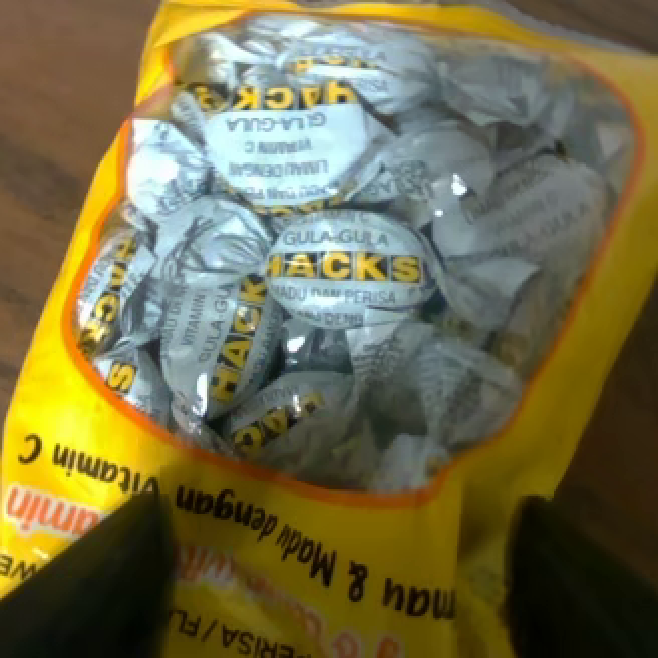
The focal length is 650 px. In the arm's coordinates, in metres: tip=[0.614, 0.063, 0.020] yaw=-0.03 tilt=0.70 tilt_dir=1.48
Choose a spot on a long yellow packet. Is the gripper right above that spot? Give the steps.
Long yellow packet: pixel (325, 570)
Where the gripper would land: (327, 527)
Error right in the picture ~ -0.001 m
Error up in the picture ~ -0.004 m
Picture right, in the arm's axes = (cos(yaw), sin(yaw)) = (cos(-0.03), sin(-0.03)) = (1.000, -0.030)
Picture up, in the arm's axes = (-sin(yaw), cos(yaw)) = (0.030, 1.000)
Move = error right * picture right + error up * picture up = -0.001 * (1.000, -0.030) + (-0.004) * (0.030, 1.000) = (-0.001, -0.004) m
Goal = tip + move = (0.614, 0.063) + (-0.001, -0.004) = (0.613, 0.059) m
Length of the move = sqrt((-0.001)**2 + (-0.004)**2) = 0.004 m
Lined up (within 0.02 m)? 0.004 < 0.02, so yes
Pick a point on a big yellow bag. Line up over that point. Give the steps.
Big yellow bag: pixel (438, 155)
Where the gripper would land: (327, 527)
Error right in the picture ~ 0.015 m
Error up in the picture ~ 0.053 m
Picture right, in the arm's axes = (cos(yaw), sin(yaw)) = (cos(-0.03), sin(-0.03)) = (1.000, -0.030)
Picture up, in the arm's axes = (-sin(yaw), cos(yaw)) = (0.030, 1.000)
Move = error right * picture right + error up * picture up = 0.015 * (1.000, -0.030) + 0.053 * (0.030, 1.000) = (0.017, 0.053) m
Goal = tip + move = (0.614, 0.063) + (0.017, 0.053) = (0.631, 0.116) m
Length of the move = sqrt(0.017**2 + 0.053**2) = 0.056 m
Already lined up (within 0.02 m)? 0.056 >= 0.02, so no
